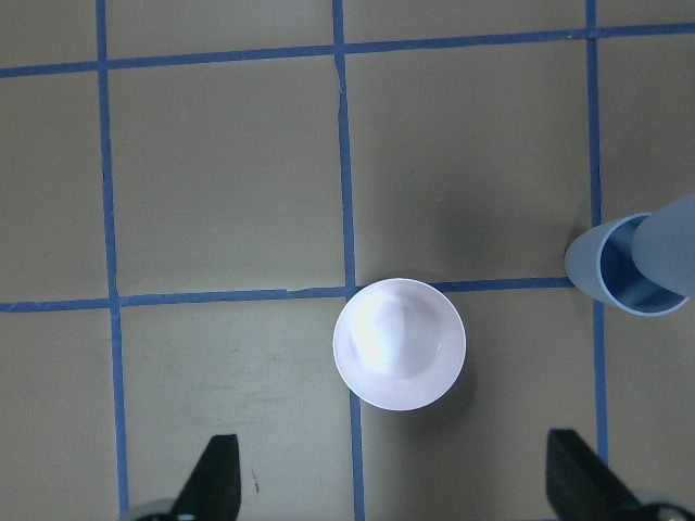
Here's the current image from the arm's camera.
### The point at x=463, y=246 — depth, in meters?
0.486 m

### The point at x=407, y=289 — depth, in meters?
0.465 m

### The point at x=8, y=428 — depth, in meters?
0.507 m

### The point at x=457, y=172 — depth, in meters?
0.483 m

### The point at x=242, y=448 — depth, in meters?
0.498 m

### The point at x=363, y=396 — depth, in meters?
0.450 m

